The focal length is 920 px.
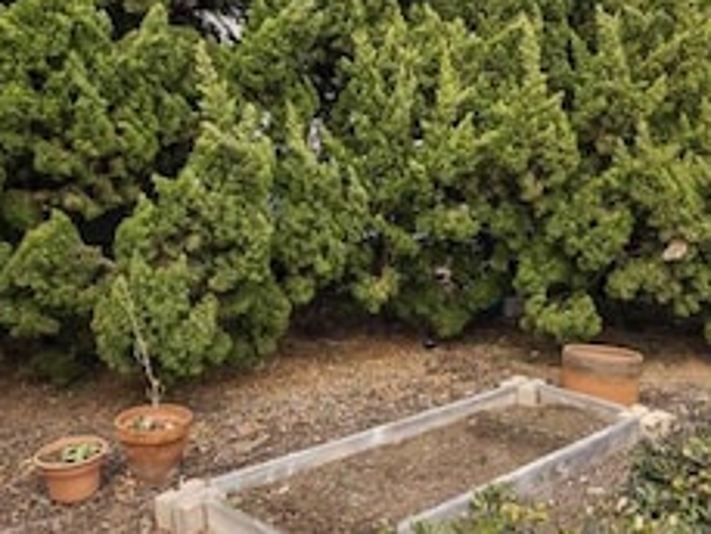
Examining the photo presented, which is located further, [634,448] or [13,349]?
[13,349]

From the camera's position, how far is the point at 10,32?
4513 millimetres

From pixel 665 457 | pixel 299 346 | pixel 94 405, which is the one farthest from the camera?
pixel 299 346

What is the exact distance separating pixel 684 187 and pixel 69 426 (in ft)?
11.9

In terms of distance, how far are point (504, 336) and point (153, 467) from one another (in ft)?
10.4

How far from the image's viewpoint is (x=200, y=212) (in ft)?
15.3

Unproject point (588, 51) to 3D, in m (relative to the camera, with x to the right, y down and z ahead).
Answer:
(1.60, -1.47, 6.03)

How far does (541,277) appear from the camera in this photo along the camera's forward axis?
227 inches

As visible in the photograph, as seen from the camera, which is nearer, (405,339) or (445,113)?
(445,113)

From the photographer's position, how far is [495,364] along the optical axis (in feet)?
20.0

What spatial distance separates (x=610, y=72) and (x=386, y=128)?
1.47m

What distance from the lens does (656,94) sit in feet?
18.2

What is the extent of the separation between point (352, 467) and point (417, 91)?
2.29 metres

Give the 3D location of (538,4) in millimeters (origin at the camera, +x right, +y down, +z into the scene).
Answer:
(1257, -1783, 6034)

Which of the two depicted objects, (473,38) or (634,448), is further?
(473,38)

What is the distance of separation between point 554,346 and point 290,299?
2.13 meters

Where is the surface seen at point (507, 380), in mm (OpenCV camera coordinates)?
(959, 683, 5629)

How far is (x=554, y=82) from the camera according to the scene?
593 centimetres

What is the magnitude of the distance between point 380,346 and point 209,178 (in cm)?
228

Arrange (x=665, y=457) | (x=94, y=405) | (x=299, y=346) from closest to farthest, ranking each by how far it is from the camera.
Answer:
(x=665, y=457) → (x=94, y=405) → (x=299, y=346)

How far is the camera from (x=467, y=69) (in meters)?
5.63

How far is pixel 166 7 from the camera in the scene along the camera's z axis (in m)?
5.25

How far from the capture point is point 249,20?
5461 mm
